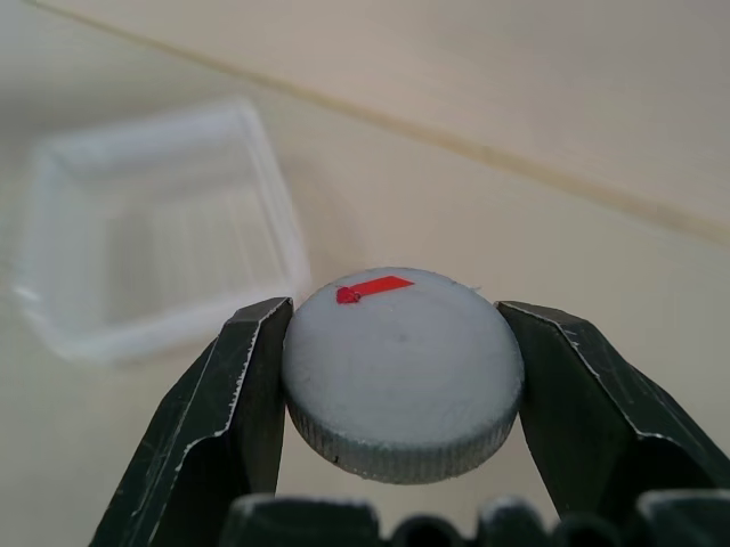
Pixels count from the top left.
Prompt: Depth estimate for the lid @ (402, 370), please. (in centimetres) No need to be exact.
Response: 8 cm

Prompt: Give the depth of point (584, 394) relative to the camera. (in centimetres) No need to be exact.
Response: 7 cm

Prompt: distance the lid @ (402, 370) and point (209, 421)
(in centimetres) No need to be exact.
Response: 4 cm

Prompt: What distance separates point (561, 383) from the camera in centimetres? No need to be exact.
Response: 7 cm

